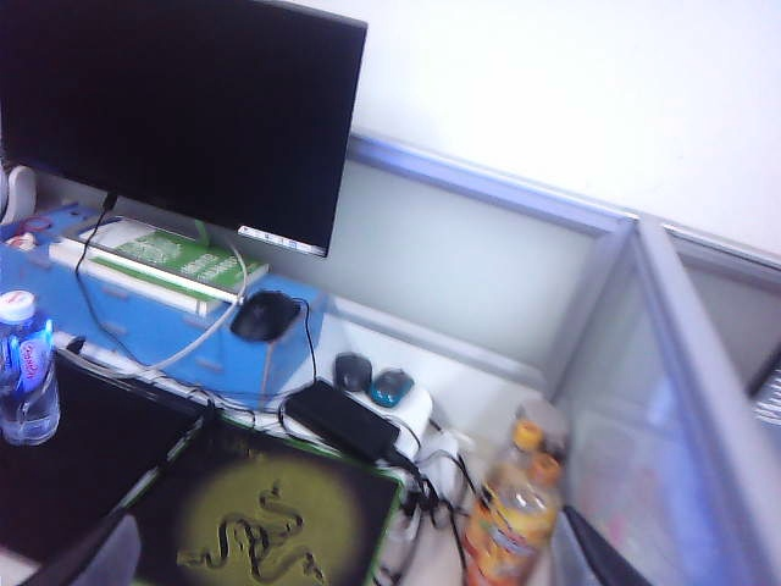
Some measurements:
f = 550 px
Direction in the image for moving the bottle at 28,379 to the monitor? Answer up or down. up
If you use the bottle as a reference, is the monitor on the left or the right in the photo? right
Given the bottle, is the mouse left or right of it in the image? right
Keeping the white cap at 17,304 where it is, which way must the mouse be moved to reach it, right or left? left
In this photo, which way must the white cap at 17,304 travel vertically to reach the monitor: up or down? up
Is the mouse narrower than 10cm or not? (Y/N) Y.
